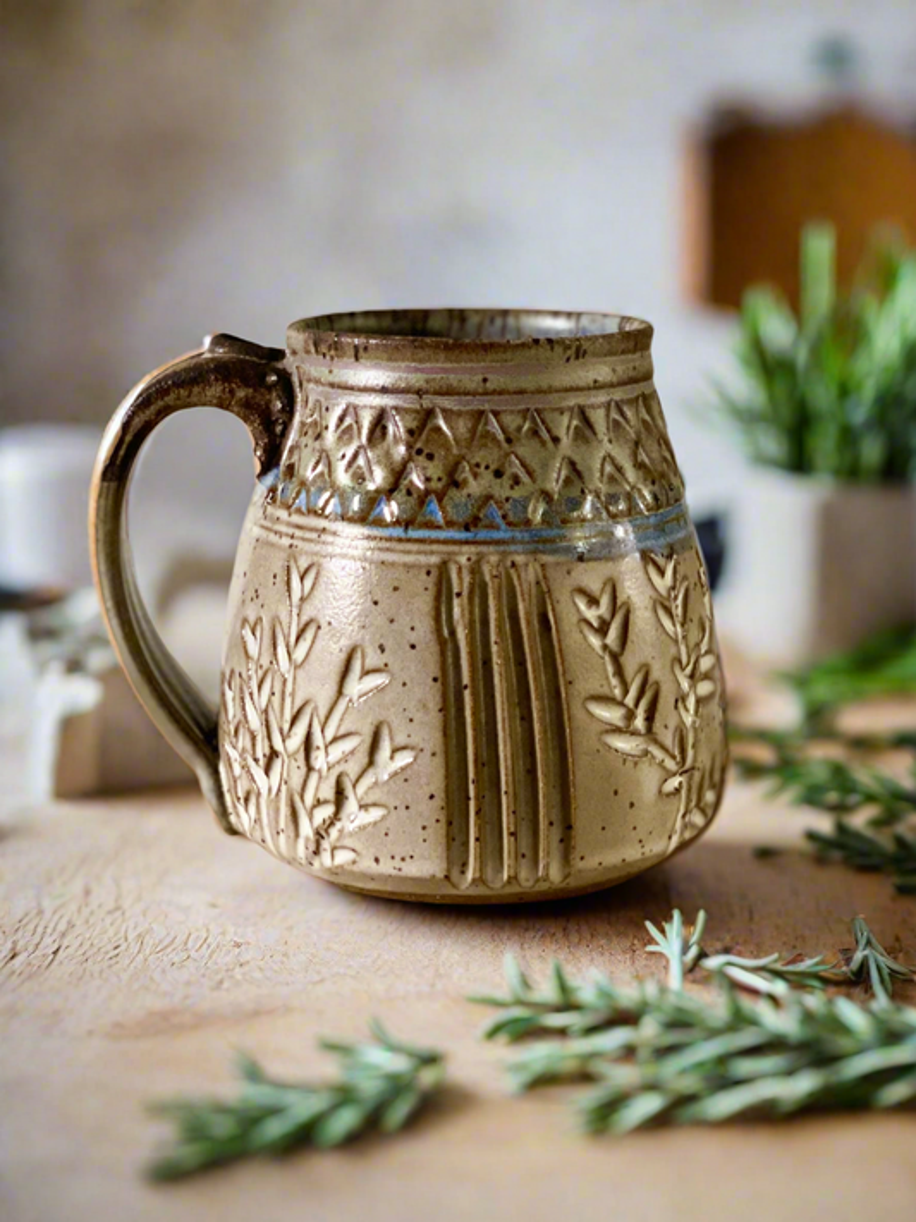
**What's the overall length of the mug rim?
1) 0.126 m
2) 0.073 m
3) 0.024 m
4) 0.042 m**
2

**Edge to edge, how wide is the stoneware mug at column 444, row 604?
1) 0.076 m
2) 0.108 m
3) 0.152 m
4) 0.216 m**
2

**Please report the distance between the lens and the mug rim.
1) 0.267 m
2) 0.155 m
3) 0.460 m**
3

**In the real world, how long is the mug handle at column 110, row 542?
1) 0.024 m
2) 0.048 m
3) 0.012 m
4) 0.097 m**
4

